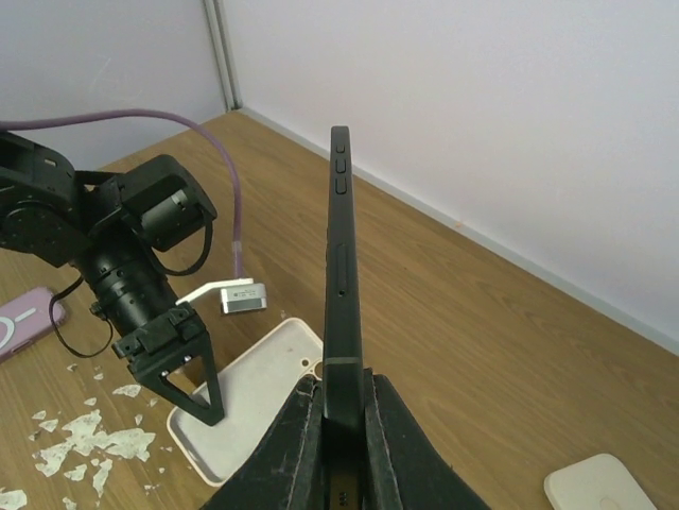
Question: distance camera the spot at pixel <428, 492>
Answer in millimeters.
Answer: 52 millimeters

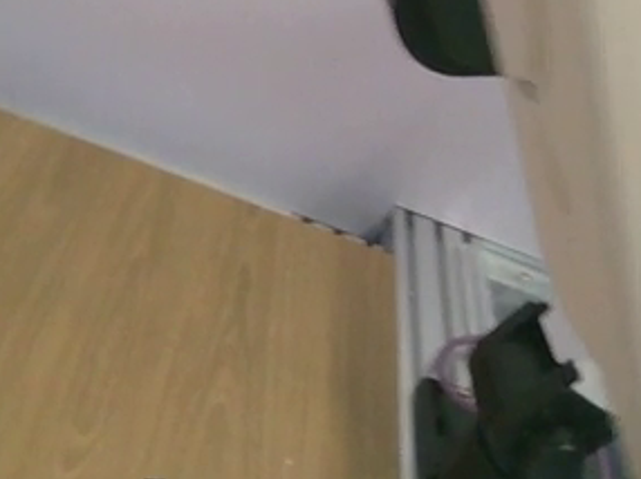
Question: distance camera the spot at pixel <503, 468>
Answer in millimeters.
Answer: 482 millimeters

